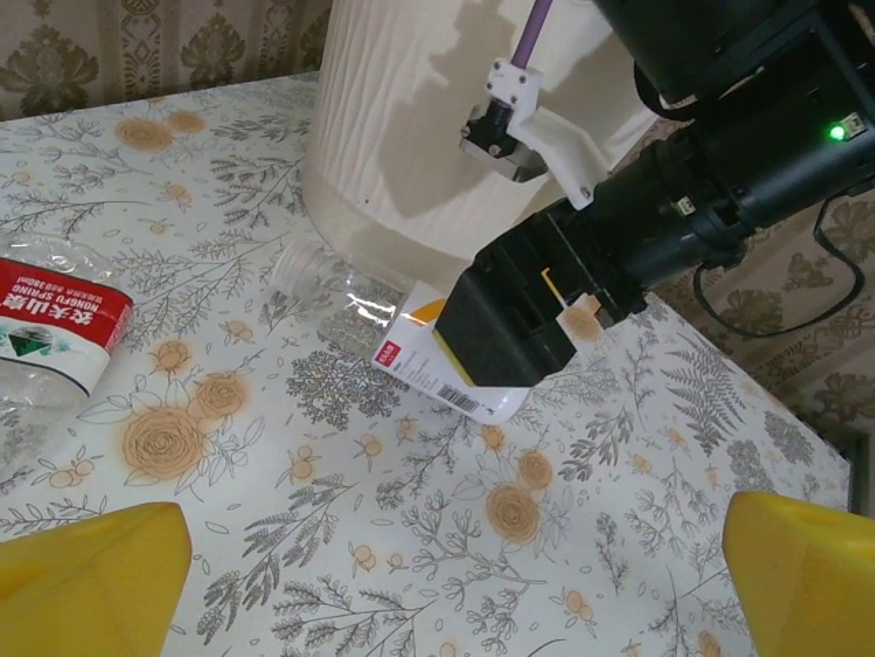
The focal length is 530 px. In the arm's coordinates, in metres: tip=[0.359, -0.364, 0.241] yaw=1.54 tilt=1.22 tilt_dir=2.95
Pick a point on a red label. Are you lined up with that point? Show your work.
Red label: at (60, 301)
Going straight down, the gripper lands: below the picture
Gap right in the picture ≈ -0.149 m
Gap up in the picture ≈ 0.164 m
Picture right, in the arm's axes = (cos(yaw), sin(yaw)) = (cos(1.54), sin(1.54)) = (0.031, 1.000)
Picture up, in the arm's axes = (-sin(yaw), cos(yaw)) = (-1.000, 0.031)
Move = gap right · picture right + gap up · picture up = -0.149 · (0.031, 1.000) + 0.164 · (-1.000, 0.031) = (-0.169, -0.144) m
New position = tip + move = (0.359, -0.364) + (-0.169, -0.144) = (0.190, -0.508) m
Length of the move = √((-0.169)² + (-0.144)²) = 0.222 m
Lined up (within 0.02 m)? 0.222 ≥ 0.02, so no
